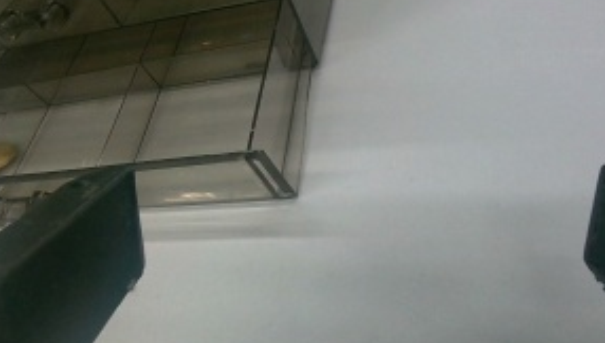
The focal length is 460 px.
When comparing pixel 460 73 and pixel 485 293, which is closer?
pixel 485 293

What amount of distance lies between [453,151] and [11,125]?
0.234 metres

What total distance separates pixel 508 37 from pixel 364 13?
2.67 inches

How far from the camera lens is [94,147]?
8.71 inches

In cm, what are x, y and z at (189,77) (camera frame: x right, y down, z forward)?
(-5.6, -4.7, 22.7)

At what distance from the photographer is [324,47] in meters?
0.211

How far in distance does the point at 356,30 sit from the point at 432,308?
13.1 cm

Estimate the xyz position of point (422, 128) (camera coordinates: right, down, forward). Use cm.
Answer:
(4.4, -1.6, 16.8)

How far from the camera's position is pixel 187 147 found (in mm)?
200

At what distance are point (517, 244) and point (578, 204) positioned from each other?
0.023 m

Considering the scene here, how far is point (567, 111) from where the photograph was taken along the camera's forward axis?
0.152 metres

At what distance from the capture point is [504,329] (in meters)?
0.123

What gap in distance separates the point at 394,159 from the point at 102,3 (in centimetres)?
13.7

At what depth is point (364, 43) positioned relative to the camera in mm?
204

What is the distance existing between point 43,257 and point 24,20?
0.599 ft

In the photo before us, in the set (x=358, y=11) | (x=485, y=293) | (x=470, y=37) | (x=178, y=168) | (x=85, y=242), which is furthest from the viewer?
(x=358, y=11)

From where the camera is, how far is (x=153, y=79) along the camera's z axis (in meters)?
0.235

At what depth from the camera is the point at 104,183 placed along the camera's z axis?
8.1 centimetres

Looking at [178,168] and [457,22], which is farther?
[457,22]

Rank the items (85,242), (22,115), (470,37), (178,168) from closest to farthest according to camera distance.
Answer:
(85,242), (178,168), (470,37), (22,115)

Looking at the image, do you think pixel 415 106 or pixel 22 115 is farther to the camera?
pixel 22 115

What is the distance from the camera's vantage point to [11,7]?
0.200 meters

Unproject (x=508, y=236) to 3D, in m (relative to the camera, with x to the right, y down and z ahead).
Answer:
(0.062, 0.019, 0.136)
